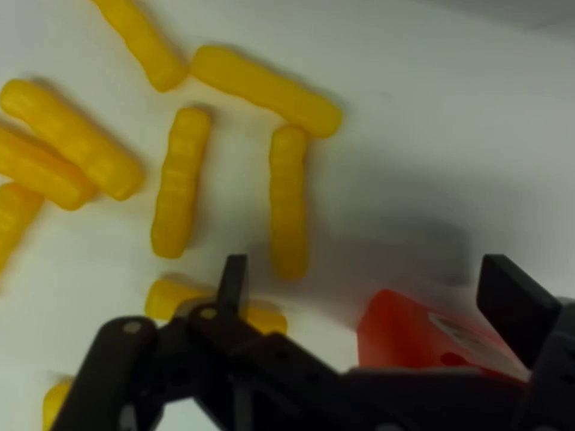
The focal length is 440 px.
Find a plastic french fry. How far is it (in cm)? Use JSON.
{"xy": [61, 127], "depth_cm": 14.9}
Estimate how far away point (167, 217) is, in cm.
15.4
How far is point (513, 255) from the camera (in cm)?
17.0
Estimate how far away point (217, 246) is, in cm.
16.7
